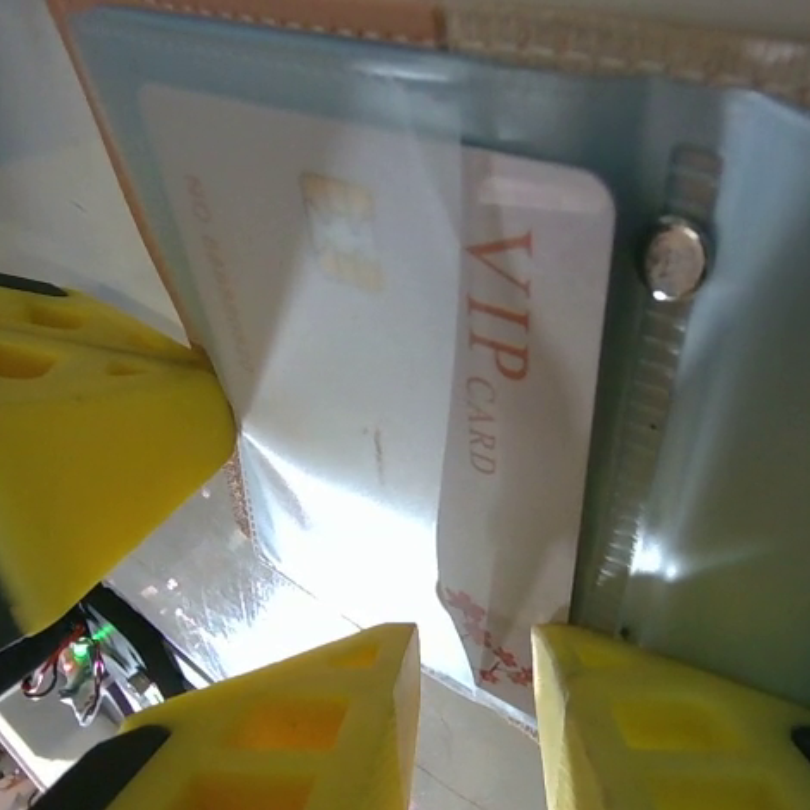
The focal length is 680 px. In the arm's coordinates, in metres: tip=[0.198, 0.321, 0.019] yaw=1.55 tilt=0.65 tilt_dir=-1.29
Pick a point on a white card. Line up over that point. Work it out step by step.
White card: at (400, 288)
Spot straight below the gripper: (502, 630)
Gap right in the image ≈ -0.013 m
Gap up in the image ≈ 0.052 m
Image right, in the arm's axes = (cos(yaw), sin(yaw)) = (cos(1.55), sin(1.55)) = (0.021, 1.000)
Image up, in the arm's axes = (-sin(yaw), cos(yaw)) = (-1.000, 0.021)
Move = gap right × image right + gap up × image up = -0.013 × (0.021, 1.000) + 0.052 × (-1.000, 0.021) = (-0.052, -0.012) m
Goal = tip + move = (0.198, 0.321) + (-0.052, -0.012) = (0.146, 0.309) m
Distance to move = √((-0.052)² + (-0.012)²) = 0.053 m
Lined up before moving (within 0.02 m)? 0.053 ≥ 0.02, so no
